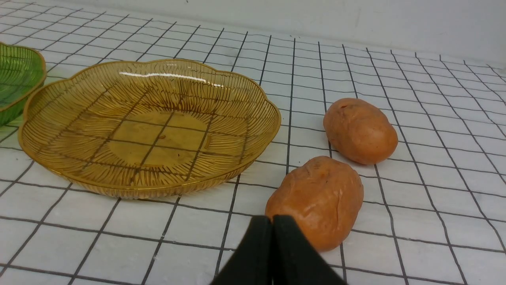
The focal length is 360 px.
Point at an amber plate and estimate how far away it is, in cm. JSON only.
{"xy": [48, 98], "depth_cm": 37.8}
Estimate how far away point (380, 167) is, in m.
0.397
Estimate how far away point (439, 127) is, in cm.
48.6
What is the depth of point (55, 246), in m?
0.270
